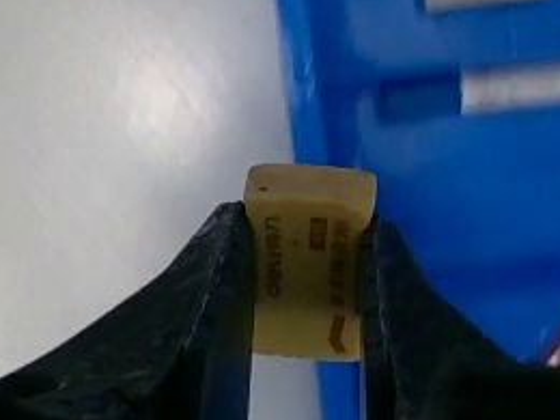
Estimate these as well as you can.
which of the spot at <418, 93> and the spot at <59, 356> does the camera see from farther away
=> Between the spot at <418, 93> and the spot at <59, 356>, the one lying at greater depth is the spot at <418, 93>.
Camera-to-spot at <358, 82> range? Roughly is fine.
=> The spot at <358, 82> appears at a camera distance of 340 mm.
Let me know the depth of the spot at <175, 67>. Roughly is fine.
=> The camera is separated from the spot at <175, 67> by 344 mm.
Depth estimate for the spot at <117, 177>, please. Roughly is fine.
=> Relative to the camera, the spot at <117, 177> sits at a depth of 348 mm.
